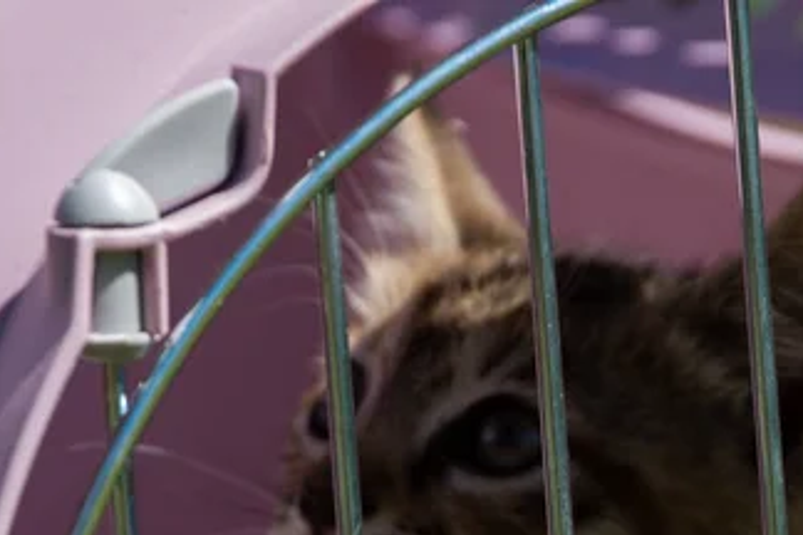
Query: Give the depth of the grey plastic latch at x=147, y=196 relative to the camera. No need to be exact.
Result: 41 cm
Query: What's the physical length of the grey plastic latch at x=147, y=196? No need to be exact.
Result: 4 cm
